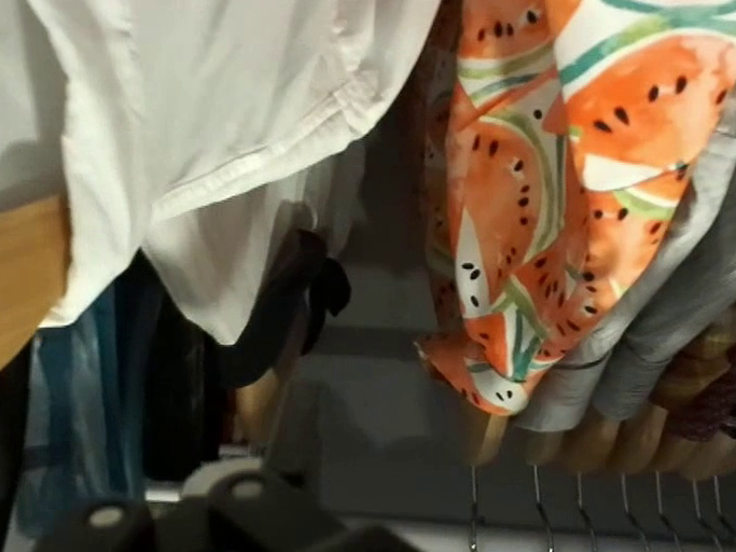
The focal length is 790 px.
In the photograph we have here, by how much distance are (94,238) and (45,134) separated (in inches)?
1.42

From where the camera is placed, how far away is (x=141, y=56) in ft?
0.808

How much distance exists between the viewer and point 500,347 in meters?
0.420

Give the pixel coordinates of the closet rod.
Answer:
(442, 543)

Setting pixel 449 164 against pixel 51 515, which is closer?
pixel 51 515

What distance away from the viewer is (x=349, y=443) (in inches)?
31.06

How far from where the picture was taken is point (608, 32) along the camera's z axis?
27.3cm

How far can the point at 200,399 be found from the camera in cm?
49.3

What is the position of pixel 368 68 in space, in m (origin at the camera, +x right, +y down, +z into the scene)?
(0.000, -0.081, 0.313)

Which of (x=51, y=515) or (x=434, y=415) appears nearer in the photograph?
(x=51, y=515)

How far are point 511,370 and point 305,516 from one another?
32.8 cm

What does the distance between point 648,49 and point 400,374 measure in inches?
20.98

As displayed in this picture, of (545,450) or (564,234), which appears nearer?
(564,234)

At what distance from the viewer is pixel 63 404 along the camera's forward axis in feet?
1.106

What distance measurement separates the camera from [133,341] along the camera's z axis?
0.394m

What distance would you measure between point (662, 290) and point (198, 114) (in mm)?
237

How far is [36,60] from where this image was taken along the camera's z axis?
24.1 cm

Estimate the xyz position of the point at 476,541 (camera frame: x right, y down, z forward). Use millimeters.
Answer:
(105, 258, 751)
